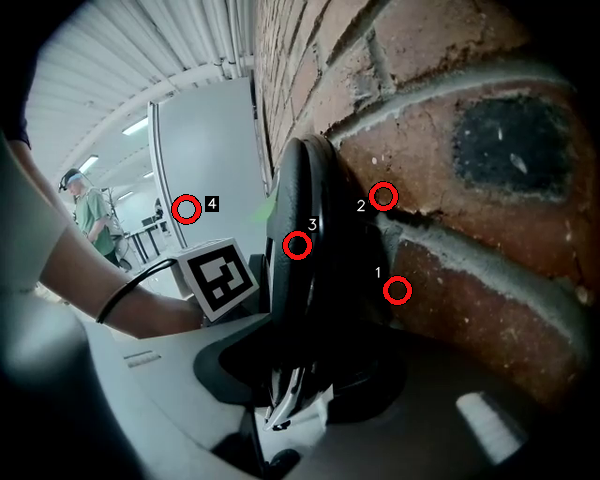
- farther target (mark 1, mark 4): mark 4
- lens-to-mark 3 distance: 0.07 metres
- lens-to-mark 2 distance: 0.06 metres
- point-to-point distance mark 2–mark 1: 0.05 metres
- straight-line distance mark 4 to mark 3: 0.79 metres
